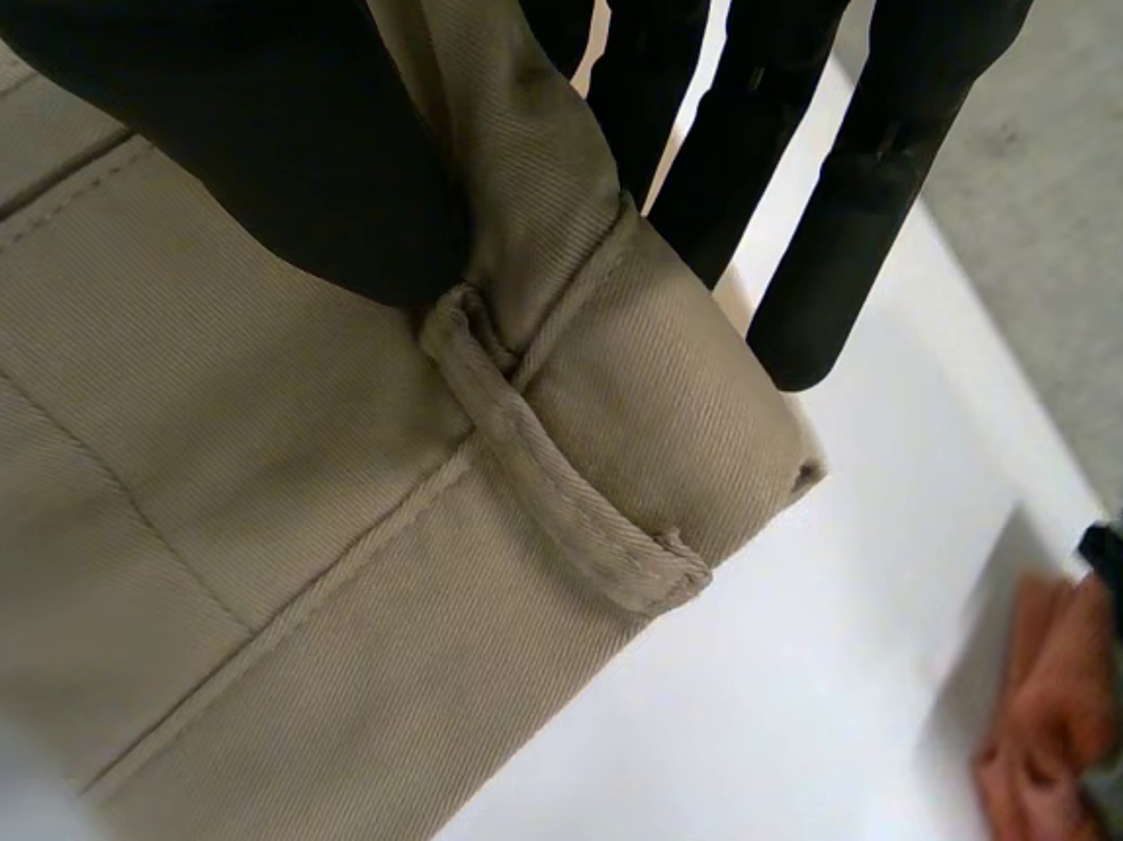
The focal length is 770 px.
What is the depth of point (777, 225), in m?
0.406
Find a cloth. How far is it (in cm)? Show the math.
Location: (1059, 714)
Opposite edges: (996, 708), (1120, 708)
Apparent span = 1120 - 996 = 124 px
True span ≈ 4.8 cm
Distance from the camera = focal length · true span / apparent span = 770 · 4.8 / 124 = 29.8 cm
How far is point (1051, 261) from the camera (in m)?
0.585
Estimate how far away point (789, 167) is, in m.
0.456
